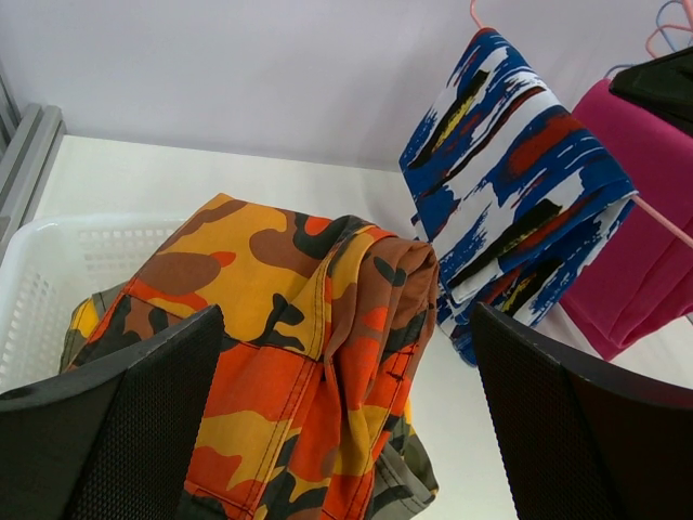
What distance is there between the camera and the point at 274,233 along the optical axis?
33.8 cm

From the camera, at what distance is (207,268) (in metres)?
0.341

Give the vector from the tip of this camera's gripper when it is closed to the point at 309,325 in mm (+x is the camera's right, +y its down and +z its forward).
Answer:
(-27, 27, 154)

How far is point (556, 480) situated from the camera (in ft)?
0.291

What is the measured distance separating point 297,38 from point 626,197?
0.473m

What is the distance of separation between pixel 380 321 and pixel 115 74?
566 mm

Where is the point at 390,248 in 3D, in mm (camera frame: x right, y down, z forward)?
(27, -10, 285)

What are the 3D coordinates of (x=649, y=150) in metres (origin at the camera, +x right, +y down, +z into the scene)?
(0.341, -0.129, 0.478)

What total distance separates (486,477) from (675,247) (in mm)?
320

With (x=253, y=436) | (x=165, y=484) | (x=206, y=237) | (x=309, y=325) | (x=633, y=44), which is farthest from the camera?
(x=633, y=44)

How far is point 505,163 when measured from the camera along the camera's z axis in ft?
1.336

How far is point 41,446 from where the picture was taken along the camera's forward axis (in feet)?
0.207

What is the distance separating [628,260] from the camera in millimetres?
498

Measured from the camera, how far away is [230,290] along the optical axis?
330 mm

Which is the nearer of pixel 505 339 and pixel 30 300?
pixel 505 339

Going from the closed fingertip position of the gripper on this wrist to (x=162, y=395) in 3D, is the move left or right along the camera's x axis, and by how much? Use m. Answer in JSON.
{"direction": "left", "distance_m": 0.044}

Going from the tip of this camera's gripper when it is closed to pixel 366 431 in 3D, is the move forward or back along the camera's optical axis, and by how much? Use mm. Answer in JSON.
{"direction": "forward", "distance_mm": 102}

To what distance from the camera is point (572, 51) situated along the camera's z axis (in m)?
0.669

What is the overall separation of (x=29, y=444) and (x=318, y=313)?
23.9 cm

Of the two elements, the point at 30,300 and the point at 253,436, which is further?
the point at 30,300

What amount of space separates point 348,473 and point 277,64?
0.562 m

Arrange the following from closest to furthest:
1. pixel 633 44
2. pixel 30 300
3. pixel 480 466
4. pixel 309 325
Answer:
1. pixel 309 325
2. pixel 30 300
3. pixel 480 466
4. pixel 633 44

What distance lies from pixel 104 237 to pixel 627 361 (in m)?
0.702

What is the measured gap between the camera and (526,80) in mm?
396

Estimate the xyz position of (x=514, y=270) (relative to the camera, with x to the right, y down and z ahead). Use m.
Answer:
(0.164, 0.007, 0.419)

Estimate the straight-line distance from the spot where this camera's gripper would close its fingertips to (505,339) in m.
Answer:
0.056

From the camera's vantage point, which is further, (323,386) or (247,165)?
(247,165)
